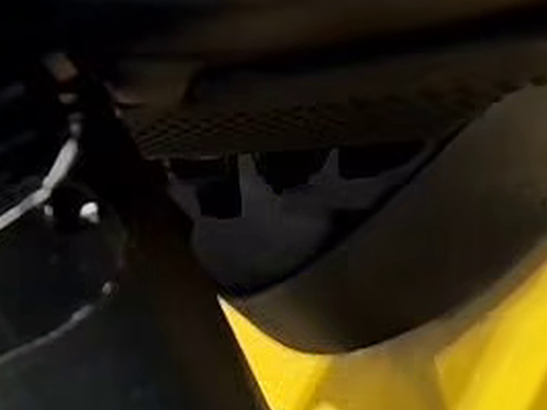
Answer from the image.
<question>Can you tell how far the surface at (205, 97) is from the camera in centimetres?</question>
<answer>6.3</answer>
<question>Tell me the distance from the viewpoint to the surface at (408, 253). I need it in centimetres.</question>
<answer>15.0</answer>
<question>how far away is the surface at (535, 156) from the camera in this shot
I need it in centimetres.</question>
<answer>14.5</answer>
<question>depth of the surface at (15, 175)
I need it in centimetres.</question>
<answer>5.2</answer>
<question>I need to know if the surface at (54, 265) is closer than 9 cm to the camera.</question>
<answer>yes</answer>
